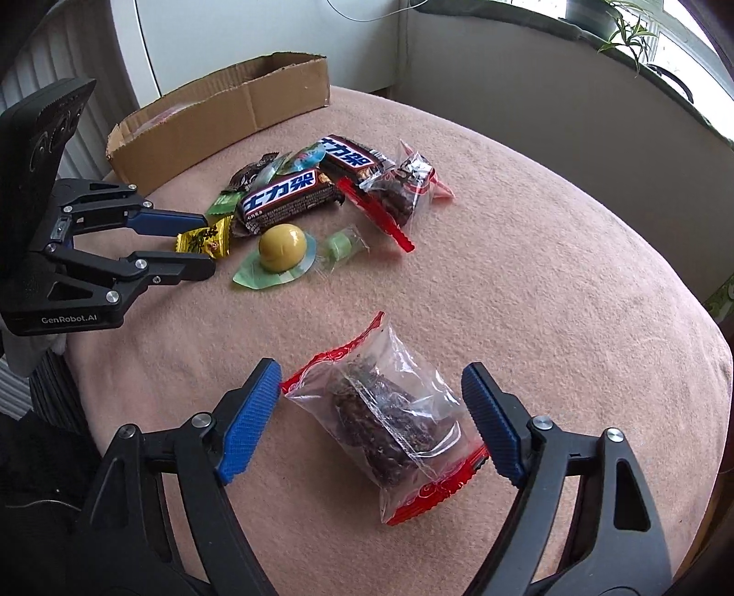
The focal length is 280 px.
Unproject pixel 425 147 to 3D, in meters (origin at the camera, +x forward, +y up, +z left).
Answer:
(0.228, 0.128, -0.051)

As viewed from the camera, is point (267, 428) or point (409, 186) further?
point (409, 186)

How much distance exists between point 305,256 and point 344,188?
45 millimetres

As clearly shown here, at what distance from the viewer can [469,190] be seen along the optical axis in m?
0.195

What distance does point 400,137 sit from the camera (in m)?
0.236

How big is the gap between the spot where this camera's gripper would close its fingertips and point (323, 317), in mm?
35

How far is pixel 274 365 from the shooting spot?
0.106 metres

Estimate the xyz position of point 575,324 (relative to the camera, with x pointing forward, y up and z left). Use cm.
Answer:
(13.6, -2.1, -12.4)

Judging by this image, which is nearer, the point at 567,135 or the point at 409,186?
the point at 409,186

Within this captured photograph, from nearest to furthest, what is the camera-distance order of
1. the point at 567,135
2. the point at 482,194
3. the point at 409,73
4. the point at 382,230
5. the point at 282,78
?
the point at 382,230, the point at 482,194, the point at 282,78, the point at 567,135, the point at 409,73

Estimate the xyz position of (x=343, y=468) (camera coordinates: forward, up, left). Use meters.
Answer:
(0.102, -0.075, 0.011)

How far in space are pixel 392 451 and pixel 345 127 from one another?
0.274m

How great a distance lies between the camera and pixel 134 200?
137 mm

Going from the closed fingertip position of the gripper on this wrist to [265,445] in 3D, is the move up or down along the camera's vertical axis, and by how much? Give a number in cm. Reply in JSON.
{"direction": "down", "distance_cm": 3.3}

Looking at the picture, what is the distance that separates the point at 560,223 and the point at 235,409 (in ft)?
0.772

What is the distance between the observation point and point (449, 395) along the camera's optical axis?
0.094 m

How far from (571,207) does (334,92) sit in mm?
315

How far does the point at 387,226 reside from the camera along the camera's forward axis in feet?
0.508

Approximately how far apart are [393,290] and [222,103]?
0.778 feet

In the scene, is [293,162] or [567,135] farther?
[567,135]

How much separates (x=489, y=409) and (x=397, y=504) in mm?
51

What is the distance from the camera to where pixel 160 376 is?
0.119 m

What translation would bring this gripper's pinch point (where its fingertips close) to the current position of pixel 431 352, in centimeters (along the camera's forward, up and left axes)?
(0.3, 0.6, -2.9)

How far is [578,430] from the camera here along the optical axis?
104mm

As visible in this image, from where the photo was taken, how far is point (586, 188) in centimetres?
50.0

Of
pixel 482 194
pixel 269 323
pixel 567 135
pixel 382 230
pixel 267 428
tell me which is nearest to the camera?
pixel 267 428

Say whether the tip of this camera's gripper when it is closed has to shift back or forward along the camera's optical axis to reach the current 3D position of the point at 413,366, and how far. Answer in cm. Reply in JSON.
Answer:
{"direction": "back", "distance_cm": 2.9}
